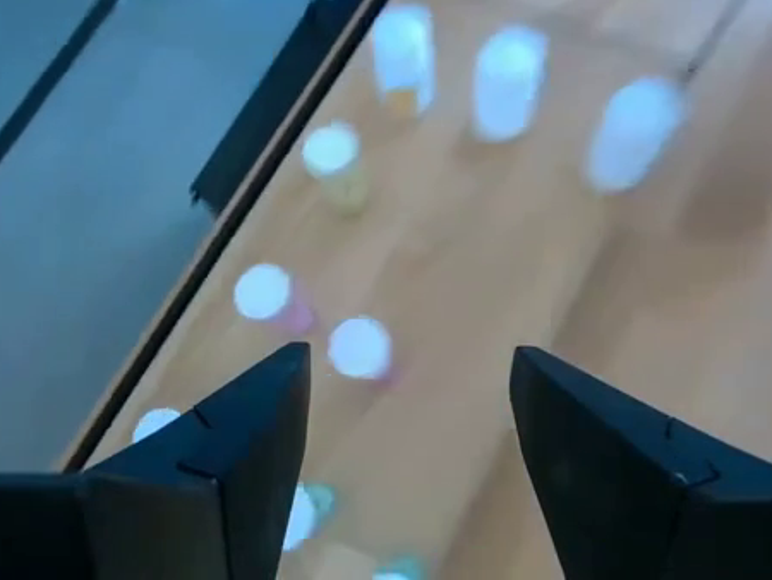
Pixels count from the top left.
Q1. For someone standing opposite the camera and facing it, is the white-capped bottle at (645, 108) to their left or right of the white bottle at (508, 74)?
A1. left

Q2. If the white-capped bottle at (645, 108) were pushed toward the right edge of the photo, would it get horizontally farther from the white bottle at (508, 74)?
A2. yes

